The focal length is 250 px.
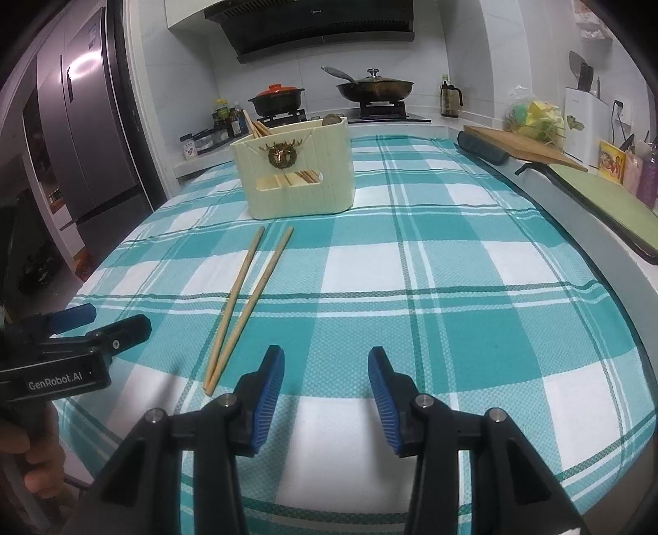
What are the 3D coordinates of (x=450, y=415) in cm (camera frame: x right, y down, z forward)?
(4.1, 4.3, 6.8)

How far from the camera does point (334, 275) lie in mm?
244

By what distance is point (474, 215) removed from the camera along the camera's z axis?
29.3cm

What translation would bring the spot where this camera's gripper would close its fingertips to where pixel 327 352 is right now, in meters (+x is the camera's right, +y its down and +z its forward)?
(0.001, 0.013, 0.050)

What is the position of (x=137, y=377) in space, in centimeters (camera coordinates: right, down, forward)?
(-17.4, 8.6, 17.5)

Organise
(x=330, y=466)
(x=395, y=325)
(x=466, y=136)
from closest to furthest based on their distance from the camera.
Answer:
(x=330, y=466)
(x=395, y=325)
(x=466, y=136)

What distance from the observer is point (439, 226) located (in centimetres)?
28.2

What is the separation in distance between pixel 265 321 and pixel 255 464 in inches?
4.68

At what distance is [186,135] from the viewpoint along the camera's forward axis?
77.2cm

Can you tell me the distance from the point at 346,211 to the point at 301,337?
21.3cm

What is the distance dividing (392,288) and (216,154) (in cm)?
85.7

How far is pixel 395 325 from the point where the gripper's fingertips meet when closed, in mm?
79

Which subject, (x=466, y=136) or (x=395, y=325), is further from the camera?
(x=466, y=136)

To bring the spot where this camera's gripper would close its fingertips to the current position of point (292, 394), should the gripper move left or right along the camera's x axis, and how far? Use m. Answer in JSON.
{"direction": "left", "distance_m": 0.023}

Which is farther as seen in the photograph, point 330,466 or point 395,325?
point 395,325

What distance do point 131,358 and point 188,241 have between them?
223 millimetres

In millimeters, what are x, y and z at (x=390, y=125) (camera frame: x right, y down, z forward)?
(206, -499, 660)

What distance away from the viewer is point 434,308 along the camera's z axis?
0.19 m

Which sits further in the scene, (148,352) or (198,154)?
(198,154)

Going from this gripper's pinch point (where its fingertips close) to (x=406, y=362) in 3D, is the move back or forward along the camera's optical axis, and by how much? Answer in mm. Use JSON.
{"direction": "forward", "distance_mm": 33}

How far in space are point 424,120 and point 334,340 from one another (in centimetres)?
87.6

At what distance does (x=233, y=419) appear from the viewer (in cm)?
7.2

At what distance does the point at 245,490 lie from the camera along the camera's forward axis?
0.10 meters

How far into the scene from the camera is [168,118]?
717mm

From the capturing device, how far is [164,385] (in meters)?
0.17

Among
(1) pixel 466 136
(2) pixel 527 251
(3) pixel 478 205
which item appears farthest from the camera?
(1) pixel 466 136

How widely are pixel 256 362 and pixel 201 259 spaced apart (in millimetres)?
197
